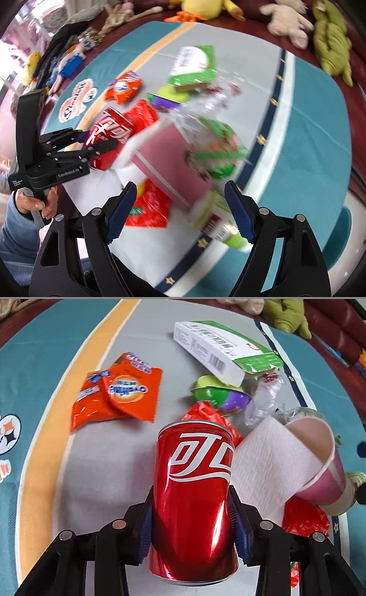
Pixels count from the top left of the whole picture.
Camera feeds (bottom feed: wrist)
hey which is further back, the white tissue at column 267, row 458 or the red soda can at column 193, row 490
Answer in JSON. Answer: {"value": "white tissue"}
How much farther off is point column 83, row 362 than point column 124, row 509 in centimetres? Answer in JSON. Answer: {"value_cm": 6.7}
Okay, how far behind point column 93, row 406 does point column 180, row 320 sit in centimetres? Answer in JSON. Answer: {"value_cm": 15.2}
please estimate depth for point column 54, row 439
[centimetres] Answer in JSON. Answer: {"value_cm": 15.4}
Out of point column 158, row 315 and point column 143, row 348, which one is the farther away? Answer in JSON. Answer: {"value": "point column 158, row 315"}
